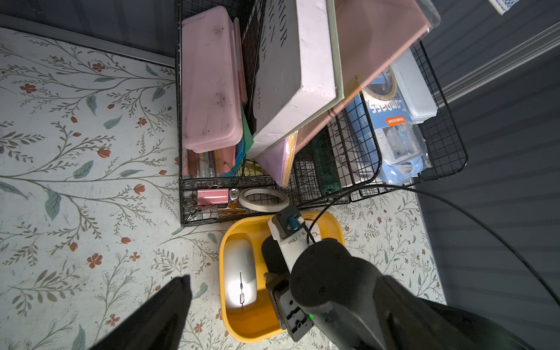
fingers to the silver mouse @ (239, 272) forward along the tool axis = 15.7 centimetres
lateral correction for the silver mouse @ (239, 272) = left
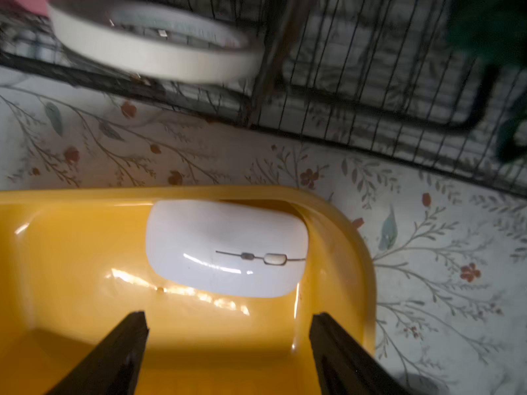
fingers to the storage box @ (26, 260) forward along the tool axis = 6.7 centimetres
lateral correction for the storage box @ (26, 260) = left
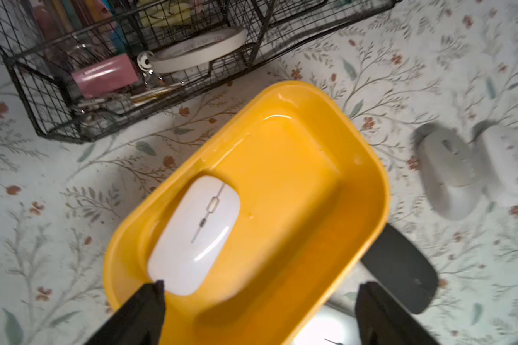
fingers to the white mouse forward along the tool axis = 12.2 centimetres
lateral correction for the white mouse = left
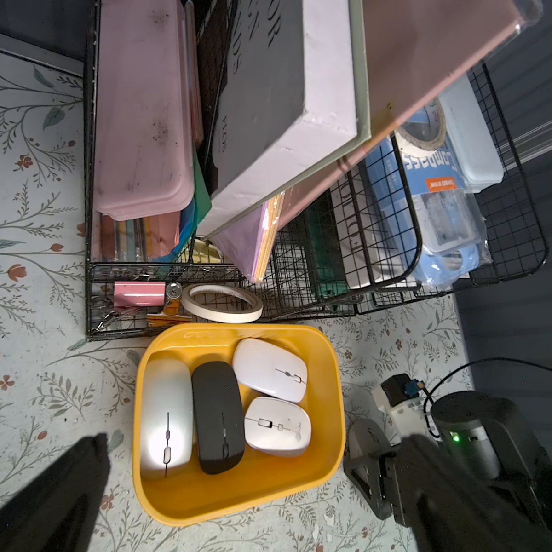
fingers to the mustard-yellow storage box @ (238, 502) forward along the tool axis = 11.2 centimetres
